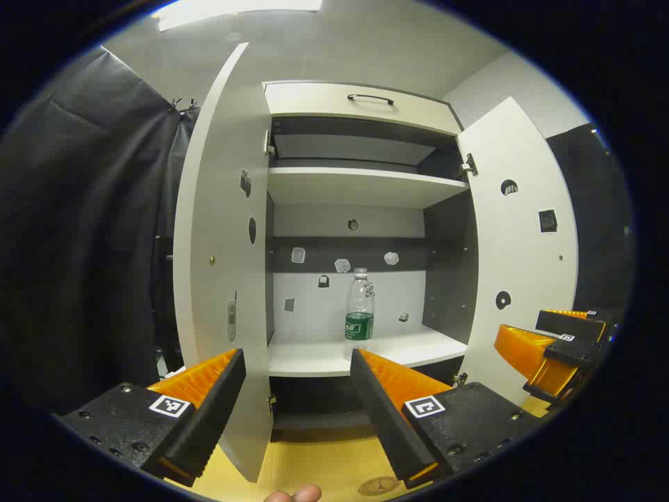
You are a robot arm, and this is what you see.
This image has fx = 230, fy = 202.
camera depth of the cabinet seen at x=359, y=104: 411mm
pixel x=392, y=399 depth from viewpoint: 81mm
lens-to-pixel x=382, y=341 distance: 571mm
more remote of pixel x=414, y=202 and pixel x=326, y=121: pixel x=414, y=202
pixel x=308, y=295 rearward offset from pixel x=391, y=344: 101mm
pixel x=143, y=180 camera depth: 506mm
